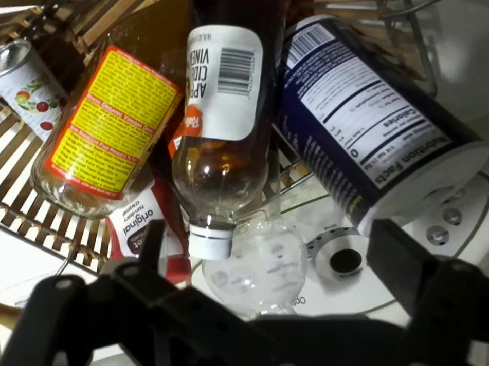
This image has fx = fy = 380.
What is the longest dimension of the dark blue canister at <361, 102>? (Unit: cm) It's about 11.9 centimetres long.
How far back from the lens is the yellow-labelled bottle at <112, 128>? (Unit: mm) The yellow-labelled bottle at <112, 128> sits about 248 millimetres away.
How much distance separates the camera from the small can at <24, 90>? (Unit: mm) Depth: 271 millimetres.
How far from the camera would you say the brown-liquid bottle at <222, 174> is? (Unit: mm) About 226 millimetres.
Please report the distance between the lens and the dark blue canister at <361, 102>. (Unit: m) The dark blue canister at <361, 102> sits about 0.220 metres away.
